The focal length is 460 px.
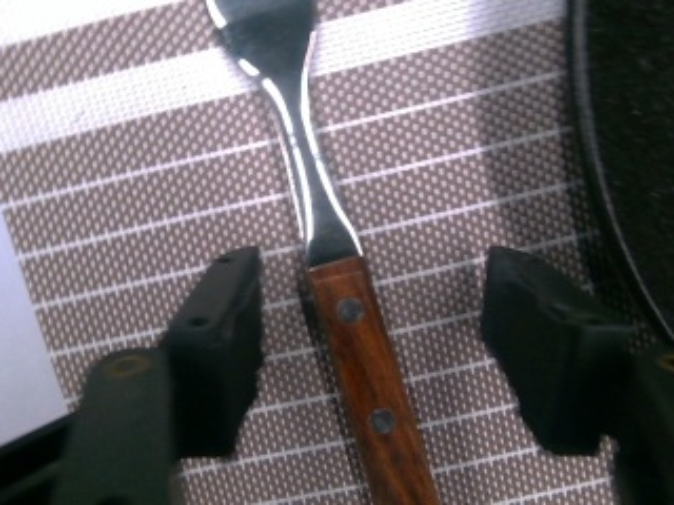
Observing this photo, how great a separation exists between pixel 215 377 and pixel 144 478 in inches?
0.83

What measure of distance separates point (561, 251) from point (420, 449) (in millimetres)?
58

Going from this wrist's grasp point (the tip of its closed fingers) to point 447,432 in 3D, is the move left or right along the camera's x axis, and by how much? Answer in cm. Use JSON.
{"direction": "right", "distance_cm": 2.1}

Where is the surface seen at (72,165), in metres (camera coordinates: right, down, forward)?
(-0.063, -0.021, 0.108)

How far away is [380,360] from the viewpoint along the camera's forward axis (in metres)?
0.106

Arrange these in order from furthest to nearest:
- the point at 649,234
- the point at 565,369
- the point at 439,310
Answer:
the point at 439,310 → the point at 649,234 → the point at 565,369

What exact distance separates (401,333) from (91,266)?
7.8cm

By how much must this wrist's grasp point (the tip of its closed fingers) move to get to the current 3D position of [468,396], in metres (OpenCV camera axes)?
(0.026, 0.030, 0.003)

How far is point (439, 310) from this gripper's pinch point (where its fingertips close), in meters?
0.019

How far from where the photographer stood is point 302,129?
4.17 inches

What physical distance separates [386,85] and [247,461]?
0.102 m

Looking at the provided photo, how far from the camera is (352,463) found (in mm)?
122

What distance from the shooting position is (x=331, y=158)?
0.108m

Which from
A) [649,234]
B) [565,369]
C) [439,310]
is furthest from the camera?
[439,310]

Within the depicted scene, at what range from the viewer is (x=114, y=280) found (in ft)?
0.369

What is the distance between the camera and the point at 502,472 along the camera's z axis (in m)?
0.119

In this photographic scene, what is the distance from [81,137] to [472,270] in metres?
0.099

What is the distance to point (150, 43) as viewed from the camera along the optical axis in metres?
0.104

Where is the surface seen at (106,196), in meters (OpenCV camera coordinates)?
(-0.055, -0.013, 0.109)

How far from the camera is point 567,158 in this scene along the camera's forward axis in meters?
0.108

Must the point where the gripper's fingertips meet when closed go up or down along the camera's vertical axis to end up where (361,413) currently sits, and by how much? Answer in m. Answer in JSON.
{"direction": "down", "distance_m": 0.031}

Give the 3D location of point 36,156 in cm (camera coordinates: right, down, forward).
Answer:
(-7.2, -2.3, 10.8)

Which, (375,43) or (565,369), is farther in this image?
(375,43)

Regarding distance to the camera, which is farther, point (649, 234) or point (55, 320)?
point (55, 320)

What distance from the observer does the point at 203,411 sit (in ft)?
0.227

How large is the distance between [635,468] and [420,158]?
0.236ft
